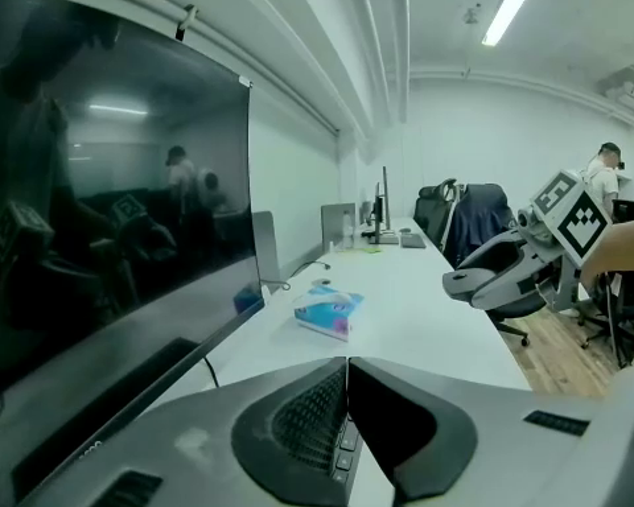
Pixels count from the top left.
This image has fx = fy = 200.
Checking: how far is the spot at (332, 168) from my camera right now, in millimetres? Its depth is about 1858 millimetres.
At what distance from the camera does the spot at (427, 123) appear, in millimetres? Roughly 2274 millimetres from the viewpoint.
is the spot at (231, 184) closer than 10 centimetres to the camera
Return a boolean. False
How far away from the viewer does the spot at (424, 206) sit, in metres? Maybe 2.339 metres.
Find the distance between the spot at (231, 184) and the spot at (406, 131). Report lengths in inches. Around 119.7 inches, point to point.
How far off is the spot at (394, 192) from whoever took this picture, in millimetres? Roughly 2691 millimetres.
